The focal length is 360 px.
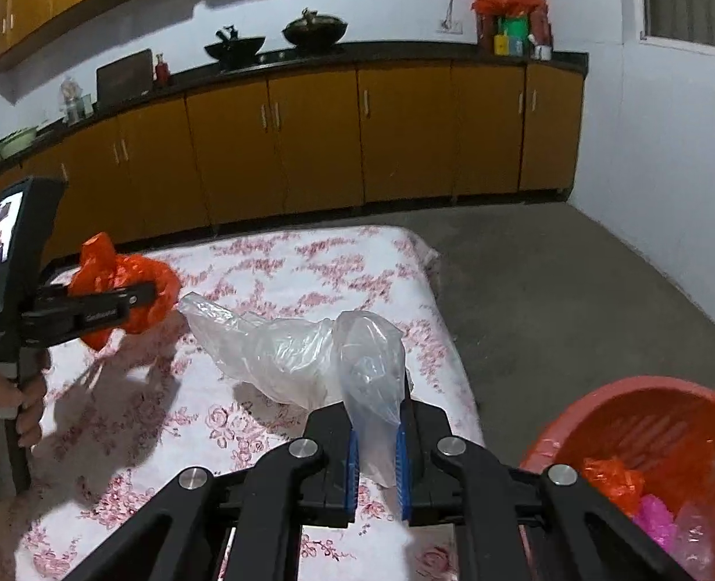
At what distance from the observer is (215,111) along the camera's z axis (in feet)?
4.382

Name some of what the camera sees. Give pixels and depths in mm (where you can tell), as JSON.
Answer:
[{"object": "clear bag", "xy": [285, 355]}, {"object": "flowered tablecloth", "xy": [157, 434], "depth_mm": 213}]

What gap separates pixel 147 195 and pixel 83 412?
159.5 centimetres

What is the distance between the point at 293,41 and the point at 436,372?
5.671ft

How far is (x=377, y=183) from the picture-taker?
1.614m

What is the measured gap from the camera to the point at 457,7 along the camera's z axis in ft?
5.113

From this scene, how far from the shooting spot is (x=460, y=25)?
1.623 metres

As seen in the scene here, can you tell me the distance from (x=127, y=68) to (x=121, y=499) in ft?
7.566

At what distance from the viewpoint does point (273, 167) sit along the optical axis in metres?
1.516

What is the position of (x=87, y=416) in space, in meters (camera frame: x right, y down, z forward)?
(-0.226, 0.104, 0.221)

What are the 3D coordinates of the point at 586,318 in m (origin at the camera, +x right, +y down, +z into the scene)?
(0.737, 0.094, 0.988)

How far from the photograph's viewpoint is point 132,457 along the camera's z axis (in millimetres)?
195

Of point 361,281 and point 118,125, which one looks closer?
point 361,281

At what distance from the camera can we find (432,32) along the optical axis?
5.411 feet

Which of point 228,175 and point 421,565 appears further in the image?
point 228,175

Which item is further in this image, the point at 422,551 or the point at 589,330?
the point at 589,330

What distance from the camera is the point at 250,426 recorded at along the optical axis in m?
0.220

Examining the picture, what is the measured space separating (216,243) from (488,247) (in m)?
1.199
